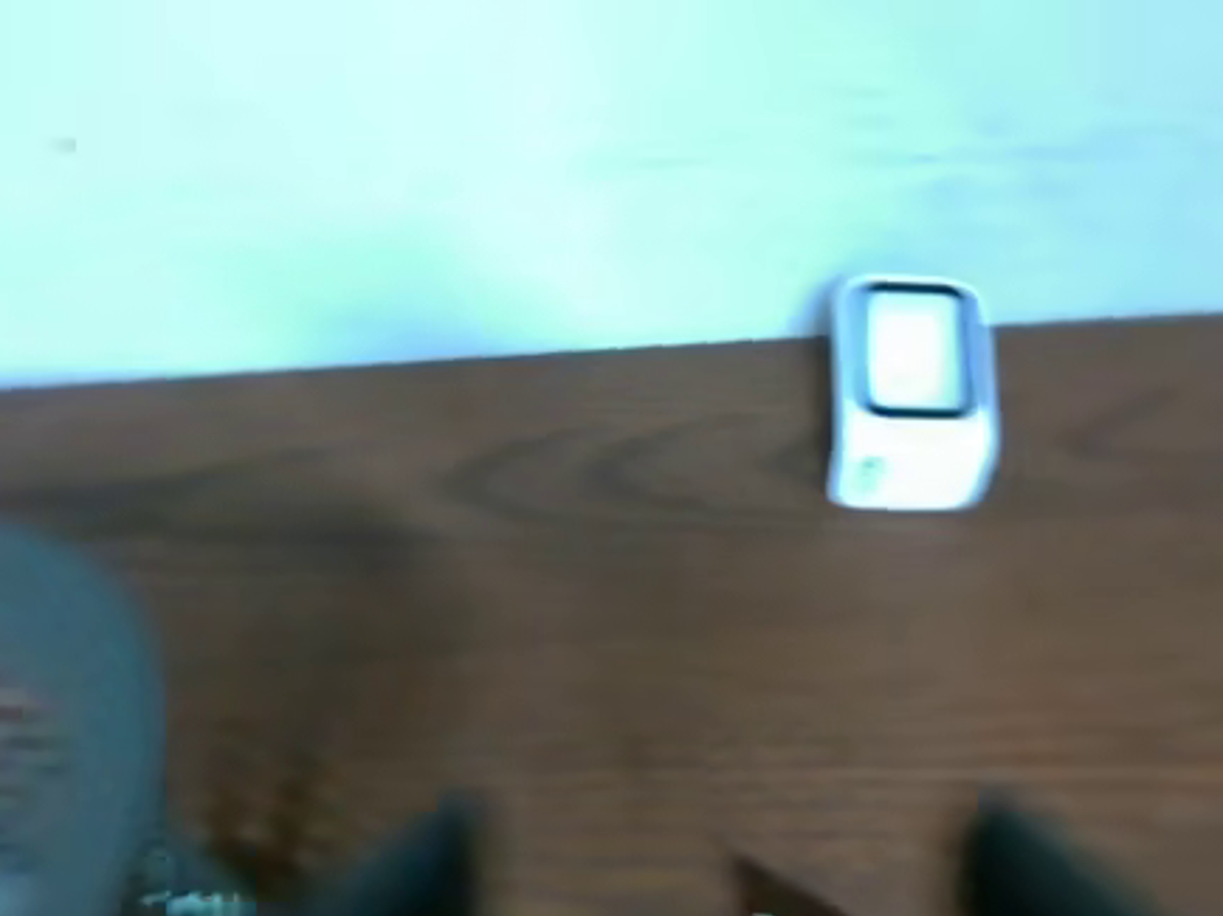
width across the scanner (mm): 93
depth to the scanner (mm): 519
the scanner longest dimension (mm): 135
